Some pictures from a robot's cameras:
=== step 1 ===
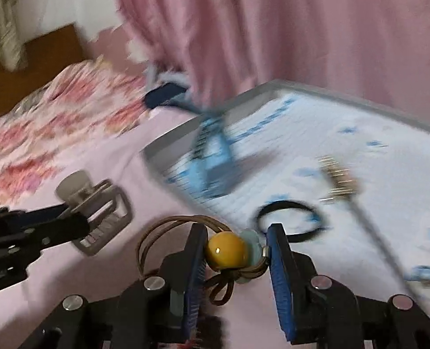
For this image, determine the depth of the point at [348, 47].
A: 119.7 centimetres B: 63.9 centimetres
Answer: B
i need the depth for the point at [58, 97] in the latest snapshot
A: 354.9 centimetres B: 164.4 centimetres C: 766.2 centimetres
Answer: B
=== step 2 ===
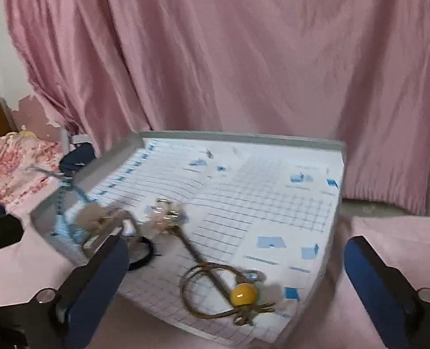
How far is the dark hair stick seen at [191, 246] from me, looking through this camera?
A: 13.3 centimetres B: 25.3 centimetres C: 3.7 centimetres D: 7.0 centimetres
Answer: B
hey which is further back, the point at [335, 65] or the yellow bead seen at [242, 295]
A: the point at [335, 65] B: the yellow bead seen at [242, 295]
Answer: A
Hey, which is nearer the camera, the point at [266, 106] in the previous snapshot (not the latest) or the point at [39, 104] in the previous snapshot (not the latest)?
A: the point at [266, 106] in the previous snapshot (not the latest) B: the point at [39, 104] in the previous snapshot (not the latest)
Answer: A
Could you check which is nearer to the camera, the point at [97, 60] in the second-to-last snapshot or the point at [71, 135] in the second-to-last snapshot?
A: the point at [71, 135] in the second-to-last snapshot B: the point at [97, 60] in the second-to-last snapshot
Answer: A
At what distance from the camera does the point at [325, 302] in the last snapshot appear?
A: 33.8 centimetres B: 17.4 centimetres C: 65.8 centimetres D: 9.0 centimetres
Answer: B
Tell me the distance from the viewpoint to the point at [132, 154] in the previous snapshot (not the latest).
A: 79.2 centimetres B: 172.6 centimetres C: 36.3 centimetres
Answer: C
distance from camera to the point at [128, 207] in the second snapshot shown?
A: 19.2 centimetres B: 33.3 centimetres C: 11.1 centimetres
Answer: B
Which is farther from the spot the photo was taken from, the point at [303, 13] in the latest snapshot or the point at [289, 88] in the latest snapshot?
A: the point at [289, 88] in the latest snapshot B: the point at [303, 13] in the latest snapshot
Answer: A
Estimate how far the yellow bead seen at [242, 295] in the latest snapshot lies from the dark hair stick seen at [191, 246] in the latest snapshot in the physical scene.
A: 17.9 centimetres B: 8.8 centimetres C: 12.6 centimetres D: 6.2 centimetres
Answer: B
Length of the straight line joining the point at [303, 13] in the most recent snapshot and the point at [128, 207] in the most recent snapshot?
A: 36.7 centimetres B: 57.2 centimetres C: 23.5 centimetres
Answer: B
